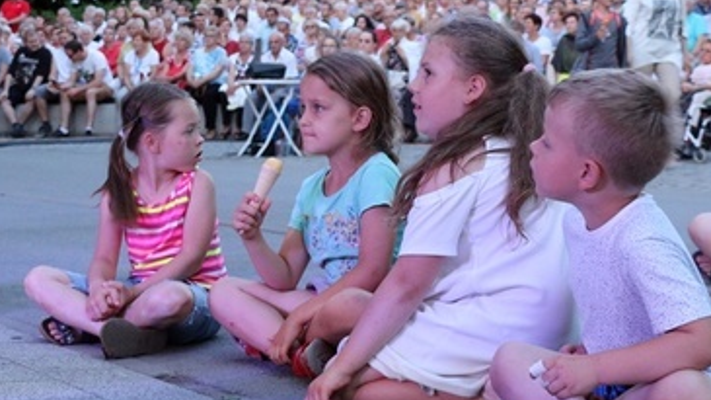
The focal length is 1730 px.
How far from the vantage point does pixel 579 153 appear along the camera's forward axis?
4270mm

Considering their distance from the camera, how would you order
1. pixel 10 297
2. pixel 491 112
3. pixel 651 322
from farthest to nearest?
pixel 10 297 → pixel 491 112 → pixel 651 322

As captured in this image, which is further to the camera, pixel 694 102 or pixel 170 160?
pixel 694 102

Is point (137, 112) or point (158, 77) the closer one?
point (137, 112)

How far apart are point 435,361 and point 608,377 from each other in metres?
0.86

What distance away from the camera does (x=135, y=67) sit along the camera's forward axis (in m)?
23.8

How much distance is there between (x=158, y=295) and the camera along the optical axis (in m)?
6.03

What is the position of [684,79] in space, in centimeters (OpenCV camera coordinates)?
(355, -131, 1889)

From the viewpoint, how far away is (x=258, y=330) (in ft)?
18.9

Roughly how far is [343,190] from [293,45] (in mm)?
17313

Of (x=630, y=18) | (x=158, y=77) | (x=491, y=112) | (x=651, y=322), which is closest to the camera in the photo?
(x=651, y=322)

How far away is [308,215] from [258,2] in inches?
838

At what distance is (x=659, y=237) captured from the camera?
4.25 metres

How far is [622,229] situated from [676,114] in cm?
35

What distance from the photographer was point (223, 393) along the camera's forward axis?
5.50 m

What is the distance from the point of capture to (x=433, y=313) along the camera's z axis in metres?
5.04

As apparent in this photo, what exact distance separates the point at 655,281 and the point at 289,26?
19067 millimetres

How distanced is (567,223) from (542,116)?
44 centimetres

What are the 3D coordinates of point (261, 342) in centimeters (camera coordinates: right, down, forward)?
(-31, 47, 576)

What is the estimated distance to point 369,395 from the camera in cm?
508

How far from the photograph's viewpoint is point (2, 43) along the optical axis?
81.4ft

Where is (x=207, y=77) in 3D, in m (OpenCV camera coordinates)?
(-1.91, -1.59, 22.24)
